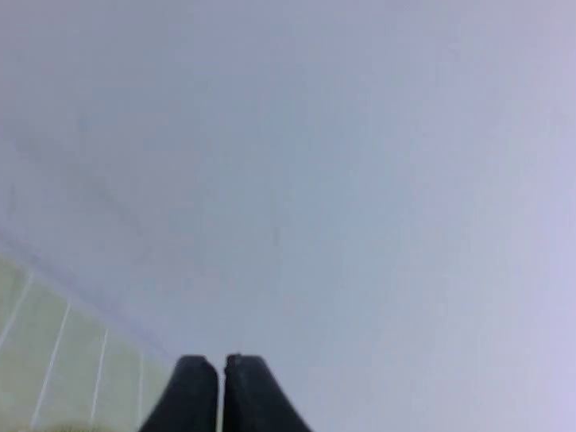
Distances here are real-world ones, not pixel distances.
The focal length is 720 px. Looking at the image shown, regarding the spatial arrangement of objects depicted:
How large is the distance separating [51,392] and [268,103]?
1.042 ft

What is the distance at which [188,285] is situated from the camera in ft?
2.459

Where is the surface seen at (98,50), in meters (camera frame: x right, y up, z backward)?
(-0.165, 0.146, -0.619)

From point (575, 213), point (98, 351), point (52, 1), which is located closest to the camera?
point (52, 1)

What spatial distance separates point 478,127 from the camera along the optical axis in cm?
70.0

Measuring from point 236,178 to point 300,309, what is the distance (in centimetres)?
17.0

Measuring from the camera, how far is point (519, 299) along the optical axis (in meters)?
0.797

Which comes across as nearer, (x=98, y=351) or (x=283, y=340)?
(x=98, y=351)

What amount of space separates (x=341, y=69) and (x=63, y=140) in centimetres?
26.2

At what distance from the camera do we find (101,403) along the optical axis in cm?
58.7

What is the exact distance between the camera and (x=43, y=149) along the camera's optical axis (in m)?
0.654

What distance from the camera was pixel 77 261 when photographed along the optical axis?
71.4 centimetres

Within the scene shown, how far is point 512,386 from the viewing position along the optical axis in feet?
2.780

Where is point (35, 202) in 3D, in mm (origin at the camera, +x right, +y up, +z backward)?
(-245, 13, -677)

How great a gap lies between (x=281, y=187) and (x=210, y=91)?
119 millimetres

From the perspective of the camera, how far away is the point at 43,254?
70.0 centimetres

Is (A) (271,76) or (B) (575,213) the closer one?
(A) (271,76)

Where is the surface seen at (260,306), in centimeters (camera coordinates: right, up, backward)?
(-3.0, -9.8, -76.8)

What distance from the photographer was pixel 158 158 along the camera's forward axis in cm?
67.4

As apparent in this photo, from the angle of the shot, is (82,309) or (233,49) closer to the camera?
(233,49)

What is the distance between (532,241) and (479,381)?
0.588ft

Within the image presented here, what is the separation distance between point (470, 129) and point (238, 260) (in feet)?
0.843

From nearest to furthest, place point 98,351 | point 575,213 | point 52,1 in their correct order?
1. point 52,1
2. point 98,351
3. point 575,213
